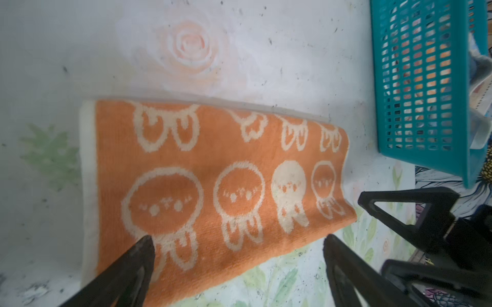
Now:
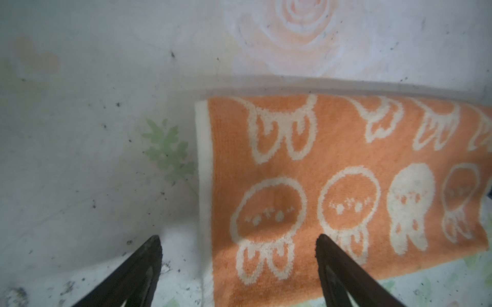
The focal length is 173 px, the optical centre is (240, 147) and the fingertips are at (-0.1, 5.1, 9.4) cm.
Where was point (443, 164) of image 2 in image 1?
[308, 161]
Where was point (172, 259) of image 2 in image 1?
[53, 277]
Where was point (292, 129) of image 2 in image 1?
[177, 124]
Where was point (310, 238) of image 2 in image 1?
[210, 225]
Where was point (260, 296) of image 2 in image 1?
[163, 292]
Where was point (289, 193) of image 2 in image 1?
[185, 183]
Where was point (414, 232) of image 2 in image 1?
[297, 214]
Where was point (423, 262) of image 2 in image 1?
[307, 235]
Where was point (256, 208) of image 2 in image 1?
[152, 197]
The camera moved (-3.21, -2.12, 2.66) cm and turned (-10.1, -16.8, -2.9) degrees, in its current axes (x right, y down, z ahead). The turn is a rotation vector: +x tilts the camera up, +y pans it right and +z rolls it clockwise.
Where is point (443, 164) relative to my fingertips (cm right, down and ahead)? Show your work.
In image 1: (308, 161)
Lens distortion: small
Without the rotation = (308, 161) rotated by (10.1, 16.8, 2.9) degrees = (376, 135)
Shift in x = 376 - 443 = -67 px
Pixels from centre = 376 - 240 = 136 px
Depth = (focal length * move right - pixels from centre * move ahead) / shift = (173 * (-3.21) - 136 * 2.66) / (-67) = (-555.33 - 361.76) / (-67) = -917.09 / (-67) = 13.7 cm
Right of the camera = (x - centre x) * depth / focal length = (443 - 240) * 13.7 / 173 = 16.1 cm
Down from the camera = (y - centre y) * depth / focal length = (164 - 147) * 13.7 / 173 = 1.3 cm
From the fingertips = (right, down, depth) - fingertips = (16.1, 1.3, 13.7) - (-0.1, 5.1, 9.4) = (16.2, -3.8, 4.3) cm
Between the fingers? no
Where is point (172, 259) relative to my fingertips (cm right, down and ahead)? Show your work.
In image 1: (53, 277)
Lens distortion: small
Without the rotation = (53, 277) rotated by (10.1, 16.8, 2.9) degrees = (145, 209)
Shift in y = 209 - 259 = -50 px
Pixels from centre = 209 - 147 = 62 px
Depth = (focal length * move down - pixels from centre * move ahead) / shift = (173 * (-2.12) - 62 * 2.66) / (-50) = (-366.76 - 164.92) / (-50) = -531.68 / (-50) = 10.6 cm
Right of the camera ~ -4.1 cm
Down from the camera ~ 6.4 cm
From the fingertips = (right, down, depth) - fingertips = (-4.1, 6.4, 10.6) - (-0.1, 5.1, 9.4) = (-4.0, 1.3, 1.2) cm
Between the fingers? maybe
